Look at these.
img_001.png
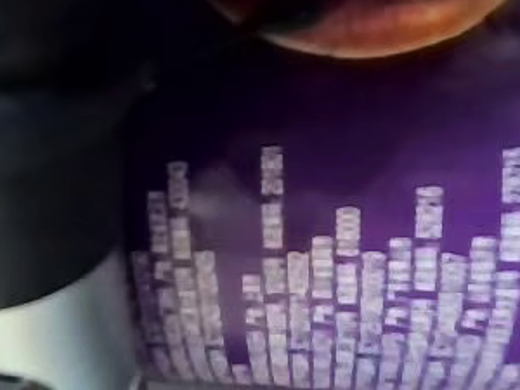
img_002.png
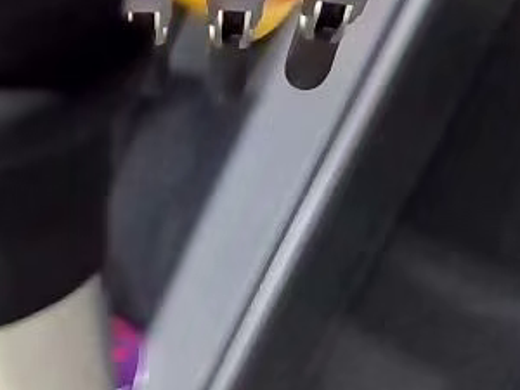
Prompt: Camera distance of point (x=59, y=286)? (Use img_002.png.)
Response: approximately 7.9 centimeters

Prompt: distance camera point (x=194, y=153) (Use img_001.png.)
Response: approximately 7.0 centimeters

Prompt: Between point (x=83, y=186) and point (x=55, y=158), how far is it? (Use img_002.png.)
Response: approximately 0.9 centimeters

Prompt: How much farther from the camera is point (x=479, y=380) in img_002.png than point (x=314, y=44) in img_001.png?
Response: 49.1 centimeters

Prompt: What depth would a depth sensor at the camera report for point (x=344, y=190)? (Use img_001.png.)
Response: approximately 7.0 centimeters

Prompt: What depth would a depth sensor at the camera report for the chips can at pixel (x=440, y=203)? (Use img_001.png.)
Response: approximately 7.1 centimeters

